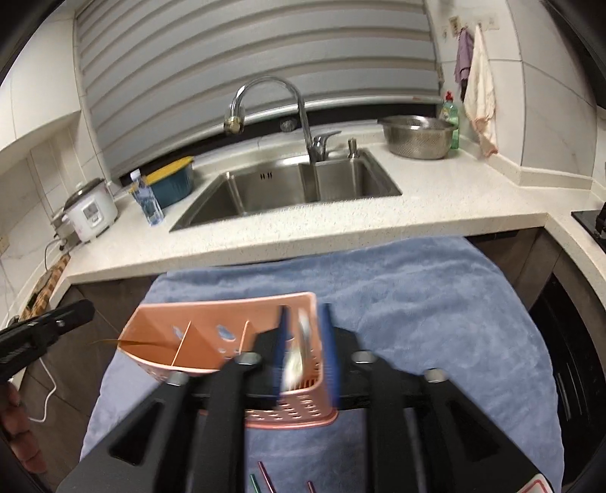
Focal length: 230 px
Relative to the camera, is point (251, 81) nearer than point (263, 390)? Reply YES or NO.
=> NO
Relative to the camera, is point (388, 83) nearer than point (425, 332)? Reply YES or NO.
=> NO
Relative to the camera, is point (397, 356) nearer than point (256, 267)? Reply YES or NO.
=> YES
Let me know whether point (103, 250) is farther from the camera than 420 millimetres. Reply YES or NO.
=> YES
